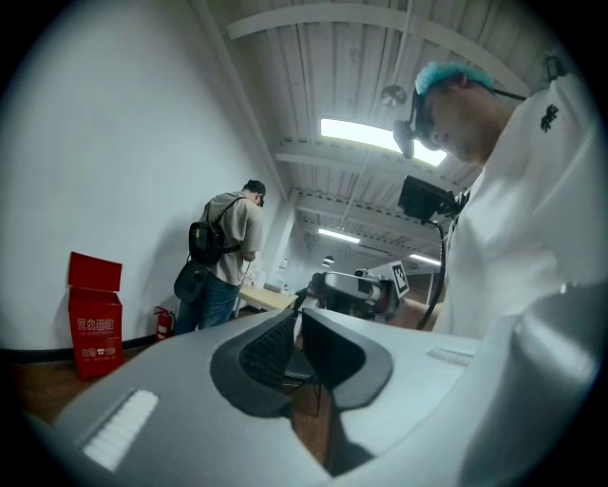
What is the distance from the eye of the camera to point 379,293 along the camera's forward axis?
0.216 meters

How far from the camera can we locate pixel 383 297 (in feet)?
0.722

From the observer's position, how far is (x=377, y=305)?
213 millimetres

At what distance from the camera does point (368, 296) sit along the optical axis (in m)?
0.203

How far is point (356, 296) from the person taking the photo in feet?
0.627

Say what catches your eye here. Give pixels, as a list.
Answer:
- red fire extinguisher box (93, 303)
